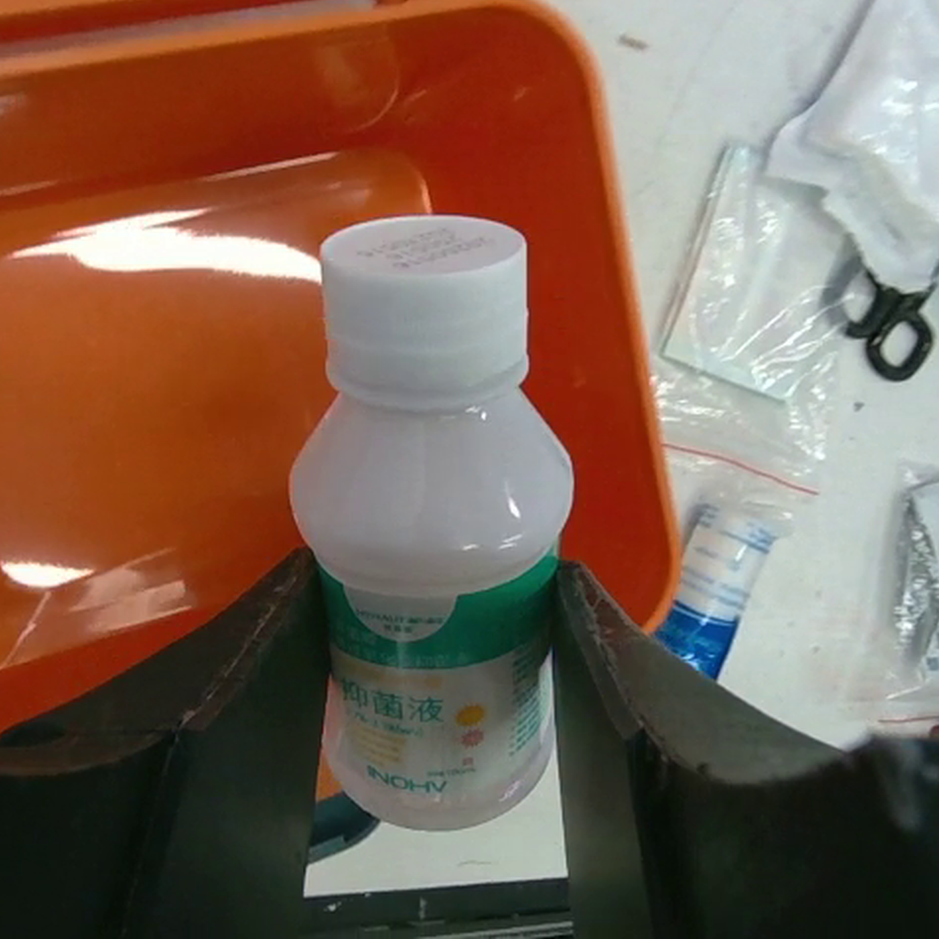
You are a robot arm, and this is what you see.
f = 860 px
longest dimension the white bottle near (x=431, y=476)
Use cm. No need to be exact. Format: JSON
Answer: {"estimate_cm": 10}
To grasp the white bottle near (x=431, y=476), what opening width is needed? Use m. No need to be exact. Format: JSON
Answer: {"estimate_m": 0.04}
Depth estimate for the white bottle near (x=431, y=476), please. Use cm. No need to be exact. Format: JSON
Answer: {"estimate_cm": 12}
